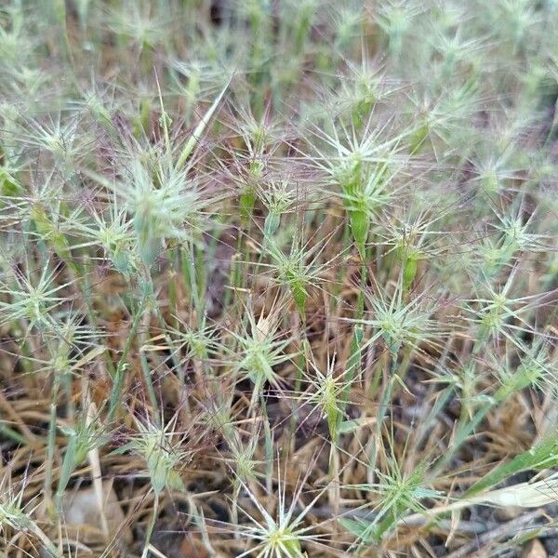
Operator: How wide is the small stone seen at [91, 514] where the fingers would close on it? Answer in centimetres. Tell me briefly.
Robot: The real width of the small stone seen at [91, 514] is roughly 4.0 cm.
